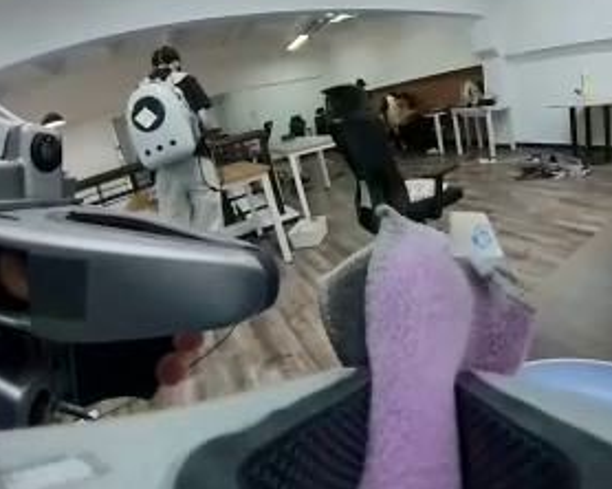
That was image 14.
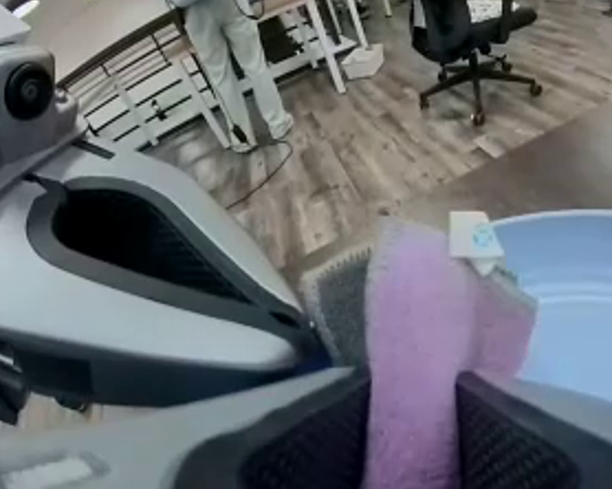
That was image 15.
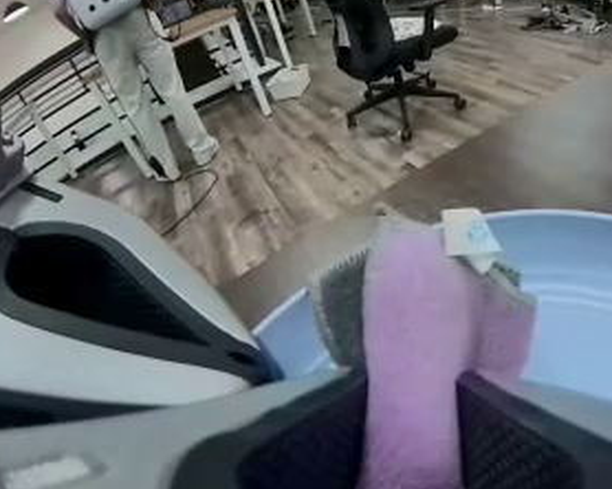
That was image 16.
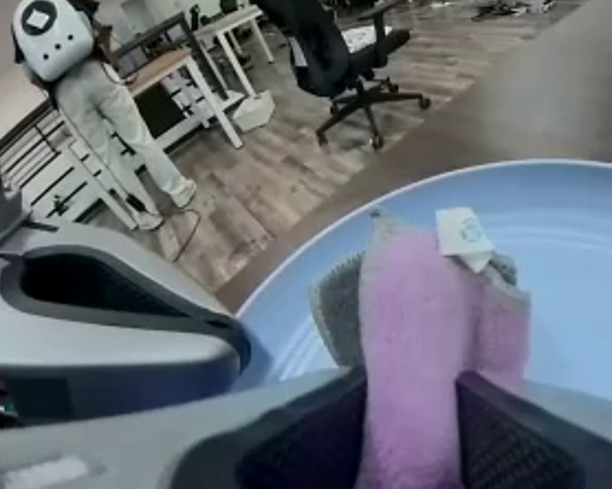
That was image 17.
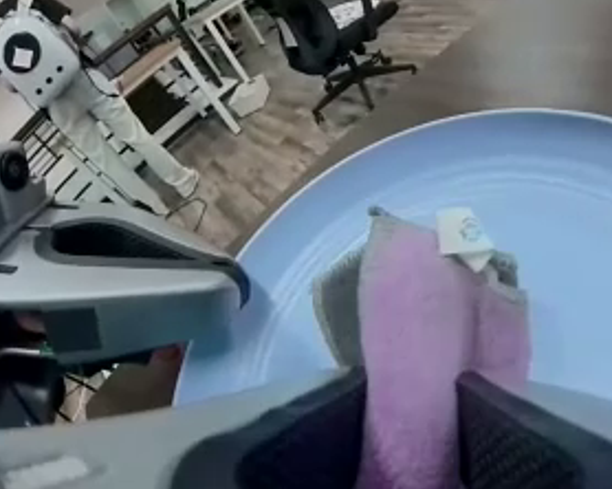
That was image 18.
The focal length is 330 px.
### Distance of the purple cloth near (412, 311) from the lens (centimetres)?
~10 cm

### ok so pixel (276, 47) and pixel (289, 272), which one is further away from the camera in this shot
Pixel (276, 47)

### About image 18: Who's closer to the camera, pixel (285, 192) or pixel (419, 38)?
Pixel (285, 192)

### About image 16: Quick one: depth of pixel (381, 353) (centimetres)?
~10 cm

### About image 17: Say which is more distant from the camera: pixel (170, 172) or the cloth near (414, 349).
Pixel (170, 172)

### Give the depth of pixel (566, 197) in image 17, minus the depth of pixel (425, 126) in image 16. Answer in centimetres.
-154 cm

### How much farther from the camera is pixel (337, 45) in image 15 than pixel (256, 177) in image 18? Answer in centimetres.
102 cm

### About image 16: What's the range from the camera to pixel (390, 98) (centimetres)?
~181 cm

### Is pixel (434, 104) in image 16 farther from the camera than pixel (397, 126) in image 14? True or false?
False

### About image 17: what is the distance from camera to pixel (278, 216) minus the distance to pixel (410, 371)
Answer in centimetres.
~160 cm

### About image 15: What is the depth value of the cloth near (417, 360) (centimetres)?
~9 cm

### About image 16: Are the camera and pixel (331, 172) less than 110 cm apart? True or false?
False

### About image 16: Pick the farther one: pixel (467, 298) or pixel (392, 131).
Pixel (392, 131)

